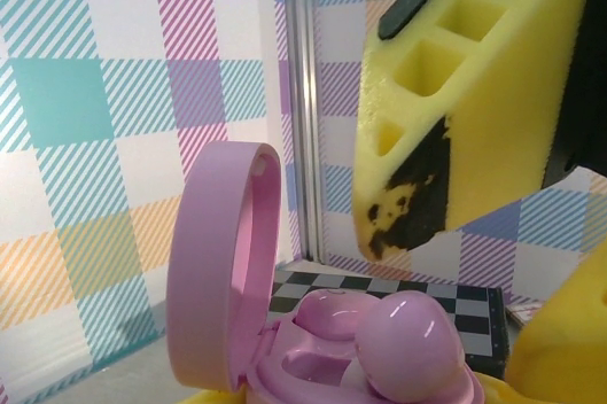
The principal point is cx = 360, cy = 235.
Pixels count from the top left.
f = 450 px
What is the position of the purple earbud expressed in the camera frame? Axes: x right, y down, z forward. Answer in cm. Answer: [0.7, 1.8, 7.2]
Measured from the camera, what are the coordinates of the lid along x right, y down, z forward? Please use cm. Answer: [-2.2, 0.5, 7.1]
